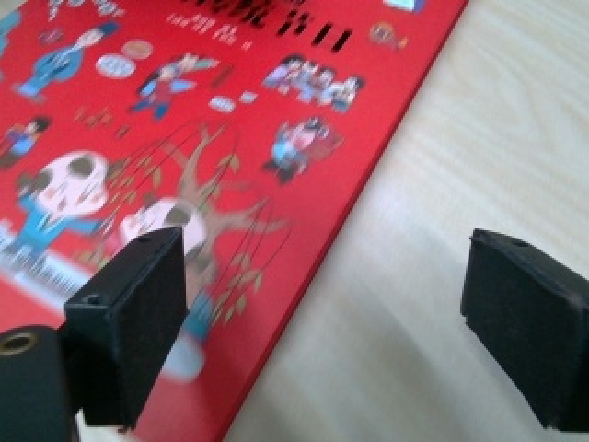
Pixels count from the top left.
Compared with the spot at (19, 205), the spot at (512, 157) is farther from the lens by 1.3 inches.
Out of the spot at (203, 24) and the spot at (45, 212), the one further from the camera is the spot at (203, 24).
The camera sees the spot at (385, 358) at a depth of 4.6 inches.
The vector from the spot at (512, 157) to the spot at (45, 212) has a length of 6.3 inches.
A straight line from the spot at (203, 24) to the spot at (385, 358) would be 6.0 inches long.
The range from the camera to the spot at (131, 271) is 2.7 inches.
Relative to the camera, the spot at (159, 382) sits at a depth of 3.8 inches.
